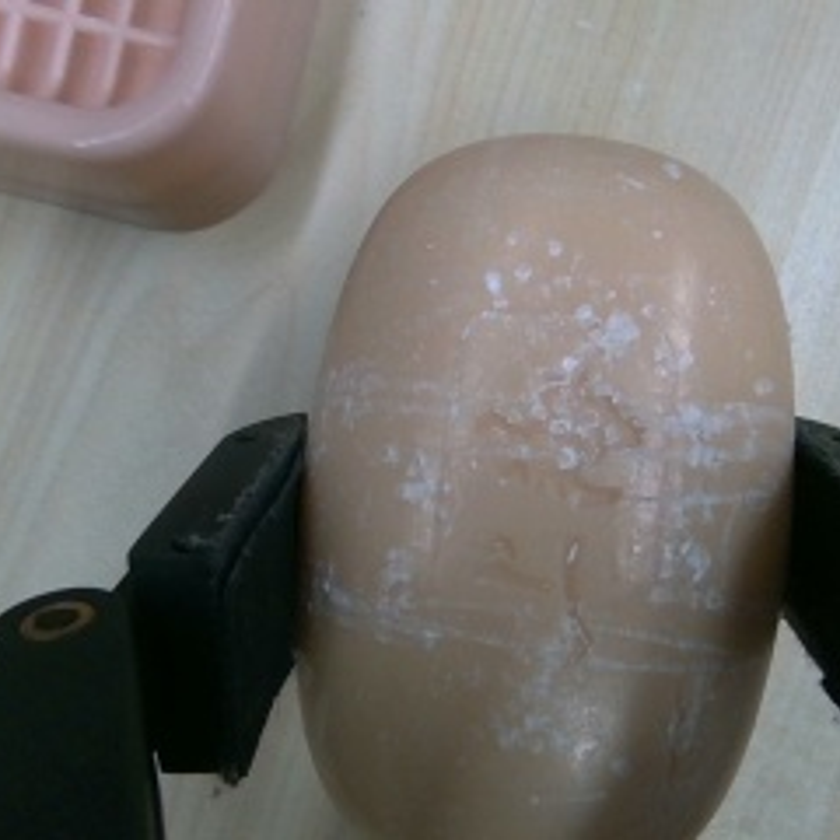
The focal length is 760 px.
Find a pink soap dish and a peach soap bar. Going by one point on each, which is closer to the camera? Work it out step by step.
Pink soap dish: at (106, 106), depth ≈ 11.3 cm
Peach soap bar: at (554, 421), depth ≈ 7.3 cm
Depths: 7.3 < 11.3
Closer: peach soap bar
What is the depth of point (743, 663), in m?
0.08
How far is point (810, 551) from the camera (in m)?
0.09
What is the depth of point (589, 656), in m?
0.07
